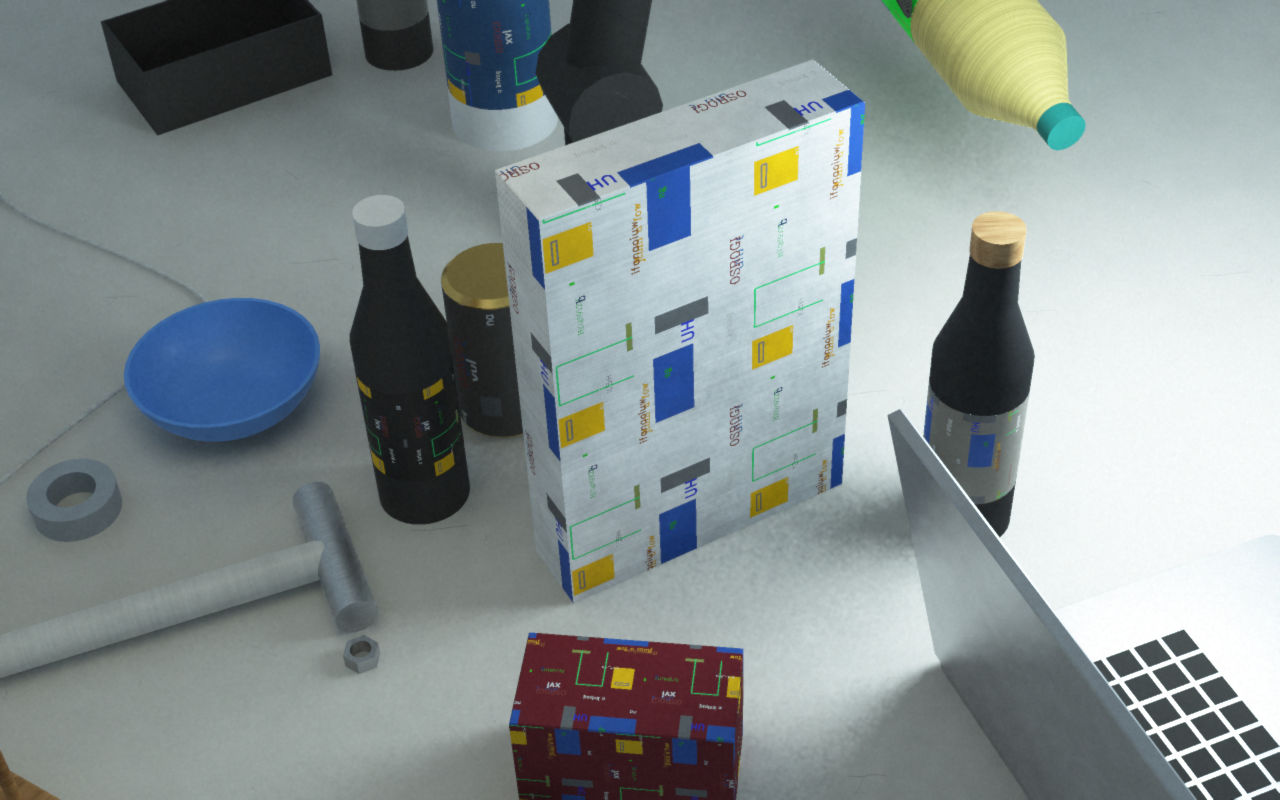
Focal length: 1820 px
When the bottle @ <984, 372> and the bowl @ <223, 368> are compared by camera distance, the farther is the bowl.
The actual distance between pixel <1189, 768> and the bottle @ <984, 372> is close to 24.7 centimeters.
As the crow flies, the hammer @ <215, 592> to the bowl @ <223, 368> is 22.8 centimeters.
The Euclidean distance from pixel <512, 460> to pixel <177, 38> measures 59.7 centimeters.
Checking pixel <177, 38> against the hammer @ <215, 592>, the farther from the camera turns out to be pixel <177, 38>.
From the look of it, pixel <174, 747> is 105.3 centimeters from the camera.
The direct distance between pixel <803, 476> and pixel <174, 747> works out to 41.9 centimeters.
Relative to the camera, pixel <67, 654> sits at a depth of 109.3 centimeters.
